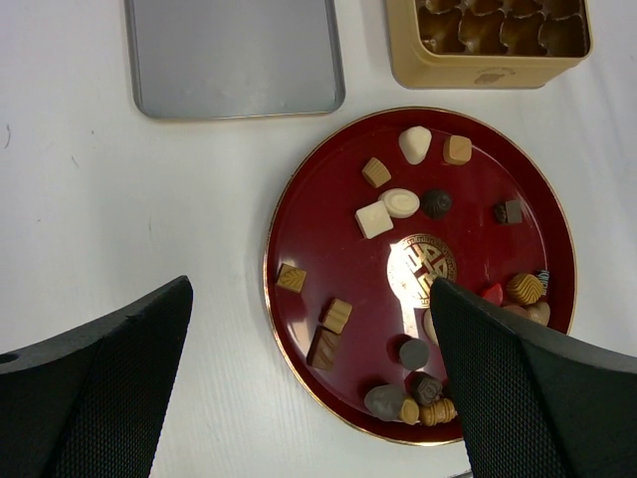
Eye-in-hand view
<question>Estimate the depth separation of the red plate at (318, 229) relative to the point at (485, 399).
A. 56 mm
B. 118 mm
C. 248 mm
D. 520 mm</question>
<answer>C</answer>
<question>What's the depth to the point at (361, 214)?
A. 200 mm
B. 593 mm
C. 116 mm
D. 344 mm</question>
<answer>D</answer>
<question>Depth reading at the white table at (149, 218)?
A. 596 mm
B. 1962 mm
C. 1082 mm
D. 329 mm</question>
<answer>D</answer>
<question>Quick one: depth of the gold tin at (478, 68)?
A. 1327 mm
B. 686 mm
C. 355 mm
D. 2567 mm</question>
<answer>C</answer>
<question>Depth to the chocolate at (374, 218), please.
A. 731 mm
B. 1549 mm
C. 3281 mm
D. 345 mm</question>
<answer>D</answer>
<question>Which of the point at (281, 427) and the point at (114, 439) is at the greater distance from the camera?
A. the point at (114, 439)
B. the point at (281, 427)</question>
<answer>B</answer>
